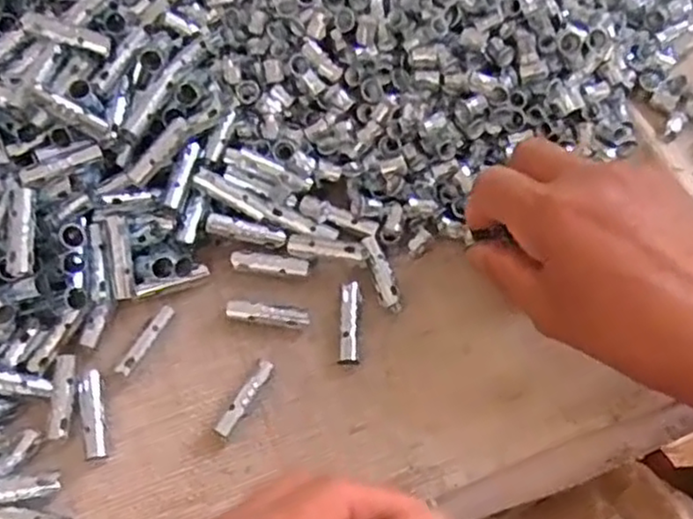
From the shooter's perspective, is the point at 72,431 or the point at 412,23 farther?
the point at 412,23

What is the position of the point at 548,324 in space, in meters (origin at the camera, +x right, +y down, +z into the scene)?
(0.083, 0.027, 0.295)

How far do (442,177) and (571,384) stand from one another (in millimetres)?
115

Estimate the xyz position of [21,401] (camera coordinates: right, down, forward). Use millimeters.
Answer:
(-148, 65, 318)

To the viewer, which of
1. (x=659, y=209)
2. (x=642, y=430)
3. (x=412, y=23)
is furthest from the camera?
(x=412, y=23)

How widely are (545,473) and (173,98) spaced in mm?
243

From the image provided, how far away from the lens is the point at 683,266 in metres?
0.26

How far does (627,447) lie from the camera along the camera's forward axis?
1.014 feet

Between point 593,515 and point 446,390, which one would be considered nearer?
point 446,390

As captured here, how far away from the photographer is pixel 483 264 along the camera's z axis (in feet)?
1.10

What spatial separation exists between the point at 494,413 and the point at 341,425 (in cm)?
6.7

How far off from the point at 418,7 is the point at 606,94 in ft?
0.35

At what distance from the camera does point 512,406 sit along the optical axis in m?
0.31

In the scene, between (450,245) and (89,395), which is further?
(450,245)

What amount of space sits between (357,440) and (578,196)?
138 millimetres

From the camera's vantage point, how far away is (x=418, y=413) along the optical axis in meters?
0.31

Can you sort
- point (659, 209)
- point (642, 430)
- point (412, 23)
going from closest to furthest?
point (659, 209)
point (642, 430)
point (412, 23)

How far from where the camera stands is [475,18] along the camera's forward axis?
0.35 m

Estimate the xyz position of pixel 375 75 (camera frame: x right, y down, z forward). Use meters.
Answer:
(0.014, -0.091, 0.350)

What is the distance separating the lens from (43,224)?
0.32 metres

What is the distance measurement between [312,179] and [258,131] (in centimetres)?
3.7

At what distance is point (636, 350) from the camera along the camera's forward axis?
0.26 meters

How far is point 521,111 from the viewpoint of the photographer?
353mm
